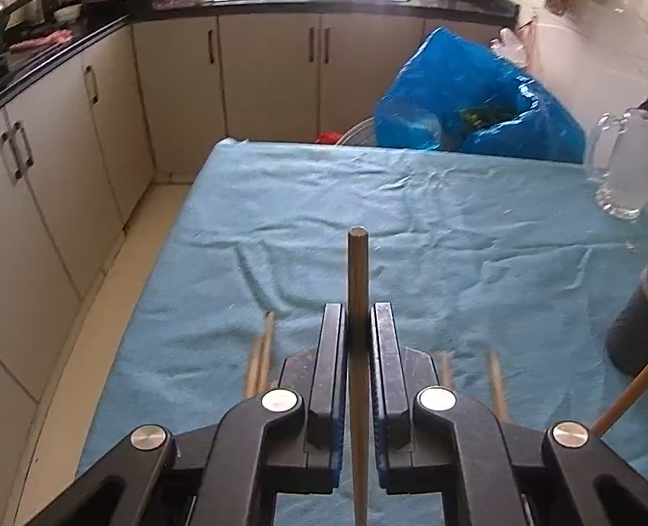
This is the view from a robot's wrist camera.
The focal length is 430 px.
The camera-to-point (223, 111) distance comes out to 157 cm.
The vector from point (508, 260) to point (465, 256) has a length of 5 cm.
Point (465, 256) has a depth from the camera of 47 cm.
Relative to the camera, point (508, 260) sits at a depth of 46 cm.
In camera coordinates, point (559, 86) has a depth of 100 cm.
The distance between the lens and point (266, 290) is 43 cm.
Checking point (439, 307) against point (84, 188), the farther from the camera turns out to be point (84, 188).
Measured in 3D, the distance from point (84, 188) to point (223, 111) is 63 cm.
